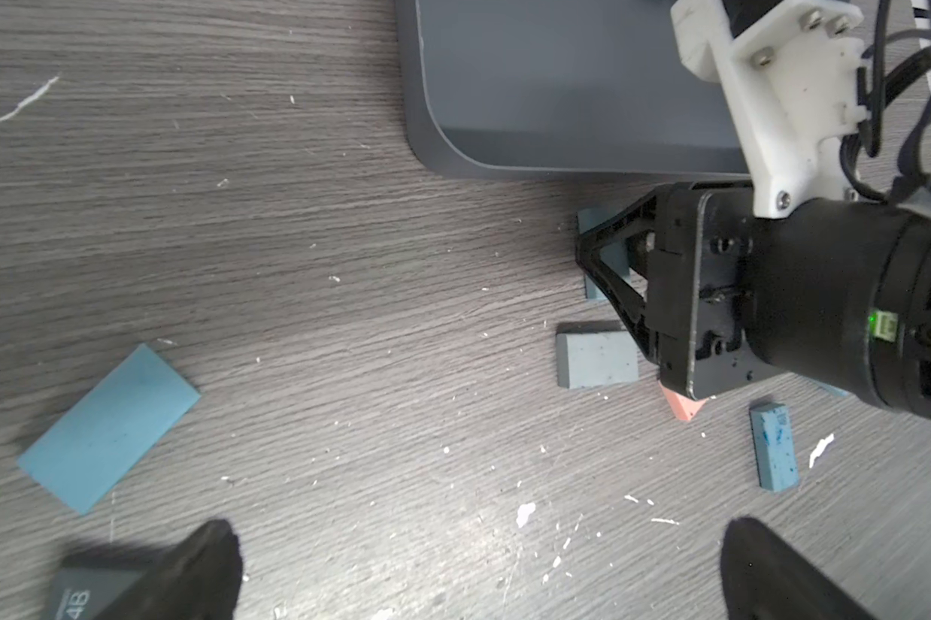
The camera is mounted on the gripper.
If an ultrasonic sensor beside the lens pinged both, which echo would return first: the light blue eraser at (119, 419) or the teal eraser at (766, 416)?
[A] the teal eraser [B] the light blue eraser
B
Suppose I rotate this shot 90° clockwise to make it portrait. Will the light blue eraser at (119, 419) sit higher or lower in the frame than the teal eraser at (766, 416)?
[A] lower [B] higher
B
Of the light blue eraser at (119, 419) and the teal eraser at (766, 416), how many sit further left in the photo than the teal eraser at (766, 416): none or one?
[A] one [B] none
A
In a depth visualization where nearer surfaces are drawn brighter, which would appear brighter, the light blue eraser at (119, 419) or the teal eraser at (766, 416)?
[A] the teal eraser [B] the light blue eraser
B
